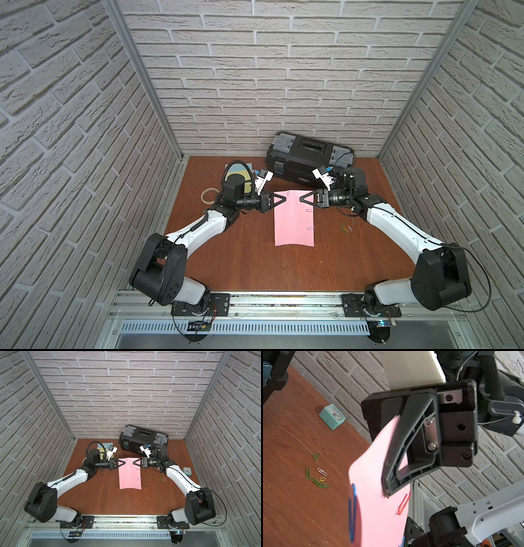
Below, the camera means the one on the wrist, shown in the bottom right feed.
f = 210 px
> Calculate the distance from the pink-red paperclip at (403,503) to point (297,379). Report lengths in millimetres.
551
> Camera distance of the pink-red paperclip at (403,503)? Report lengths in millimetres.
183
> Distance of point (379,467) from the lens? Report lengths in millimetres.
135
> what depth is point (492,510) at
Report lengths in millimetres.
444
